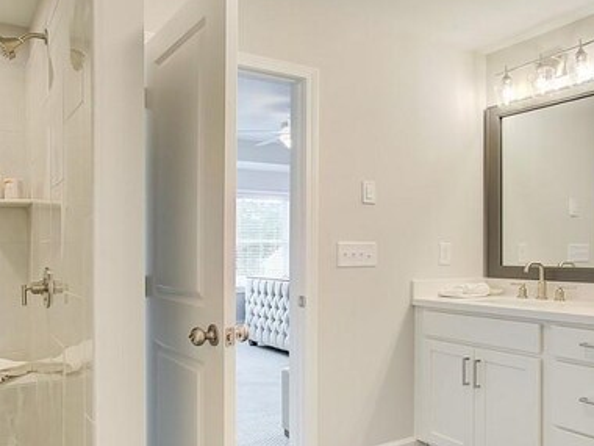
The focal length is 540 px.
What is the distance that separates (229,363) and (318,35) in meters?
1.85

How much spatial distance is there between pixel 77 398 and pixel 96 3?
1.12 metres

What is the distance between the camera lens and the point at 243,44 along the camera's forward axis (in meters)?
2.51

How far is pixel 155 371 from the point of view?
198 centimetres

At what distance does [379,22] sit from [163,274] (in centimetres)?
182

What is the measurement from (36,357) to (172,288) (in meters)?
1.04

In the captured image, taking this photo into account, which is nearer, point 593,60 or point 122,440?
point 122,440

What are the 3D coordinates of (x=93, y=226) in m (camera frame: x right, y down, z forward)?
(-0.54, 0.01, 1.44)

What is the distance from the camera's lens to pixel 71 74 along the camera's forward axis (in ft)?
5.76

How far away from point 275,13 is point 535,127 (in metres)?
1.59

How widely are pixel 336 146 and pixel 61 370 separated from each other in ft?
5.27

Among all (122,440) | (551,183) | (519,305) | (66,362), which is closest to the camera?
(122,440)

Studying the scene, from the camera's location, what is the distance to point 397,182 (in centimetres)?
291

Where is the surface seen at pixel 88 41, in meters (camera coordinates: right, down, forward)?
(-0.57, -0.49, 1.52)

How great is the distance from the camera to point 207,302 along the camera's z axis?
1.52 metres

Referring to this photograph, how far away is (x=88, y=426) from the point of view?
1.47 m

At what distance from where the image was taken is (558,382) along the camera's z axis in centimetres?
219

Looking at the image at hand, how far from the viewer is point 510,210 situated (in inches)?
124

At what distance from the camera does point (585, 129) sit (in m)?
2.84

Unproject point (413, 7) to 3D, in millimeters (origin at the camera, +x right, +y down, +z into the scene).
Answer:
(579, -1063, 2721)

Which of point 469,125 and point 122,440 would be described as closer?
point 122,440

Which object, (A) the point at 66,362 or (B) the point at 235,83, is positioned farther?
(A) the point at 66,362

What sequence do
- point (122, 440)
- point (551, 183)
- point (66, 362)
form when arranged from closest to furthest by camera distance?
point (122, 440) → point (66, 362) → point (551, 183)
